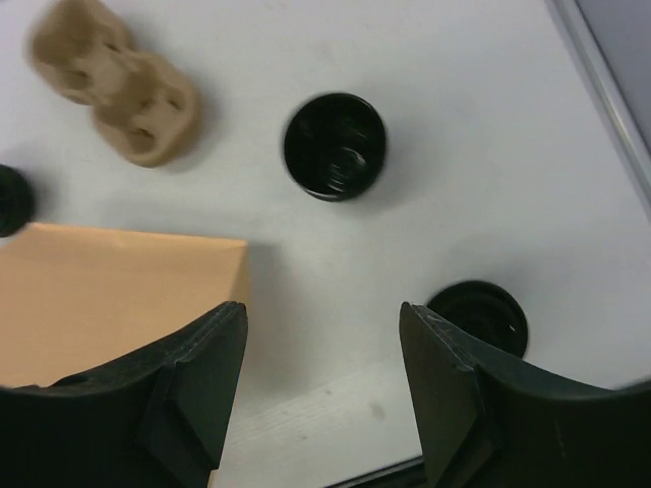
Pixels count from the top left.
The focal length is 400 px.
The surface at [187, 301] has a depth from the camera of 35.1 centimetres.
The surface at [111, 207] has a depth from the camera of 48.0 centimetres.
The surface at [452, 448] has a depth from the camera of 9.3 centimetres.
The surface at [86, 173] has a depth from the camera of 48.6 centimetres.
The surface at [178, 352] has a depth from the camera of 9.1 centimetres.
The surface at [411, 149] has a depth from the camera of 43.8 centimetres.
